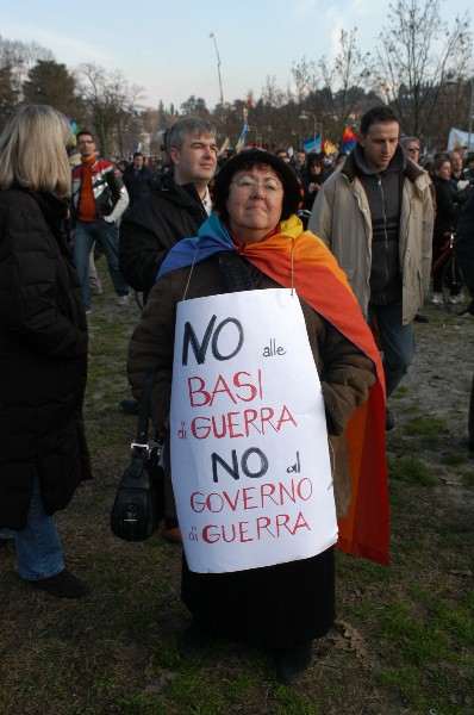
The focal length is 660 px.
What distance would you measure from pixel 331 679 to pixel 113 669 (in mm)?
828

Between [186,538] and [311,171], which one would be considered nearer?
[186,538]

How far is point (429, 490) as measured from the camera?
391 cm

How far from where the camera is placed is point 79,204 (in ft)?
26.1

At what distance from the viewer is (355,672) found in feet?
8.21

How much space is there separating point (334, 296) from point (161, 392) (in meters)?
0.69

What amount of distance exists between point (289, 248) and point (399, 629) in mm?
1640

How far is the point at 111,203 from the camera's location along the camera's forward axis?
7.93 m

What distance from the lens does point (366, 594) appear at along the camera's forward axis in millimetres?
2986

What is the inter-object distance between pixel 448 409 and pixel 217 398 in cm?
359

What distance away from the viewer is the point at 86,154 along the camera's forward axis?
785 centimetres

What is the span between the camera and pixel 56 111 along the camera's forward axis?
2615 millimetres

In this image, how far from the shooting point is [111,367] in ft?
20.9

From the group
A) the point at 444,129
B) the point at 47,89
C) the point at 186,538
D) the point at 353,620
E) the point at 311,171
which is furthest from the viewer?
the point at 47,89

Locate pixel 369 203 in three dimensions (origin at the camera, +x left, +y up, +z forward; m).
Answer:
(-0.82, 0.96, 4.10)

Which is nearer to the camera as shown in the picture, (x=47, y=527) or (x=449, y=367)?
(x=47, y=527)

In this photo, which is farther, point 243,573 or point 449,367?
point 449,367

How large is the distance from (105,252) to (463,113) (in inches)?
1393

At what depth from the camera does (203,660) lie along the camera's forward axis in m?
2.55

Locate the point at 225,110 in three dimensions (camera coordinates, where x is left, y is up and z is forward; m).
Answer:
(0.76, 16.65, 44.47)

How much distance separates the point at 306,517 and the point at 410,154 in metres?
7.43

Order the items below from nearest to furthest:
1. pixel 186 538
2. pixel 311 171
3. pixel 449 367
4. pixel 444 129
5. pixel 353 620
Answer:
pixel 186 538
pixel 353 620
pixel 449 367
pixel 311 171
pixel 444 129

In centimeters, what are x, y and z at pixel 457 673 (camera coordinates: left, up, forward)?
(-83, -119, 249)
